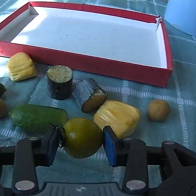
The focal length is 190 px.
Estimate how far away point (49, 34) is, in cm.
36.1
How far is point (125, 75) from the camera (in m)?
0.272
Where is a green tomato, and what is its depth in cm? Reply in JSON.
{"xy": [83, 137], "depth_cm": 12.4}
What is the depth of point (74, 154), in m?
0.127
